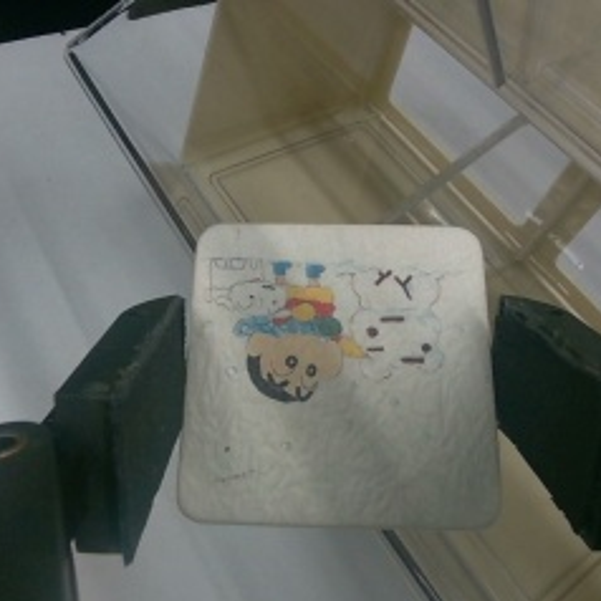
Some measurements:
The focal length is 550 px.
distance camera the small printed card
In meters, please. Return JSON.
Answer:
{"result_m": 0.08}
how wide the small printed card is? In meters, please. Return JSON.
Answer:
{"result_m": 0.05}
